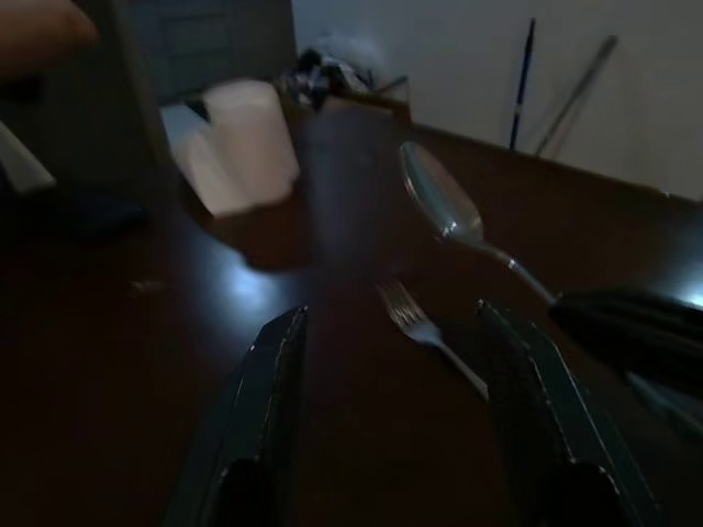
Question: Quick one: the point at 322,295 or the point at 342,238, which is farther out from the camera?
Answer: point at 342,238

Question: Tell me the distance between the point at 342,238 and the point at 238,304. Measure in cm. Just the number.
Answer: 11.7

Question: What's the camera-distance offset of the point at 222,321 beyond the point at 487,317? Measure in cm. Just the number.
Answer: 22.9

Question: Which has the lower depth value, the point at 326,295 or the point at 352,421?
Answer: point at 352,421

Question: Compute the depth of the point at 238,304 in camera coordinates. Measure in cm. Just the number.
Answer: 34.8

